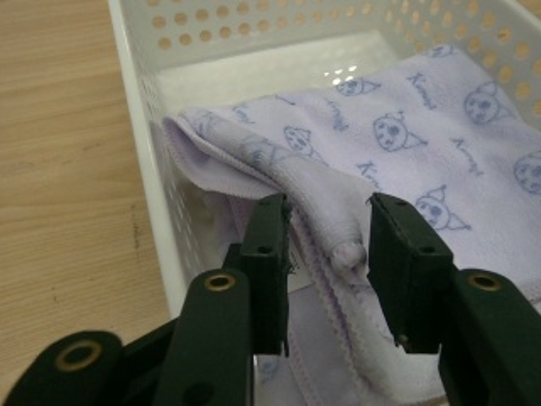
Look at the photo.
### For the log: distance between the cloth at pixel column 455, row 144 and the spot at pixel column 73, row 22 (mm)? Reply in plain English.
About 320 millimeters, straight-line.

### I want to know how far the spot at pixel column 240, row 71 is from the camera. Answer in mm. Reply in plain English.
282 millimeters.

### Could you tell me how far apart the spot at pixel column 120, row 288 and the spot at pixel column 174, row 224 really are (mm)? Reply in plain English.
The distance is about 87 millimeters.

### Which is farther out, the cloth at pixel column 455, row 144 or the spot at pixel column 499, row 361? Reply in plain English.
That's the cloth at pixel column 455, row 144.

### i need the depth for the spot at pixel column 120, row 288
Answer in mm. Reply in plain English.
Depth: 193 millimeters.

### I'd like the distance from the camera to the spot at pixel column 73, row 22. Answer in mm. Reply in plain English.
That's 320 millimeters.

